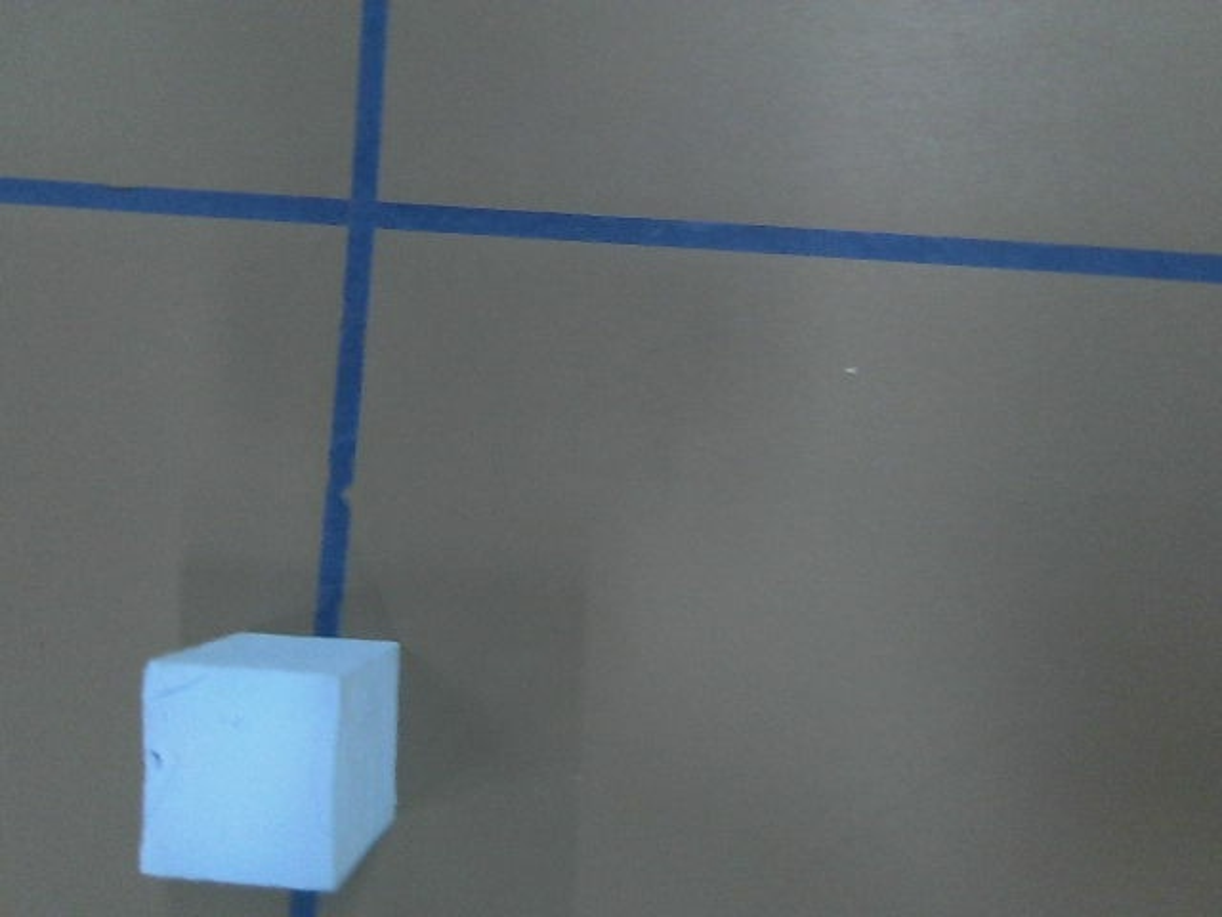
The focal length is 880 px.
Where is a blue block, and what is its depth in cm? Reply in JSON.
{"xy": [270, 730], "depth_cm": 25.5}
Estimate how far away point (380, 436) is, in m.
0.32
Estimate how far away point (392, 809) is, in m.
0.31
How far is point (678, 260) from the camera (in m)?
0.32
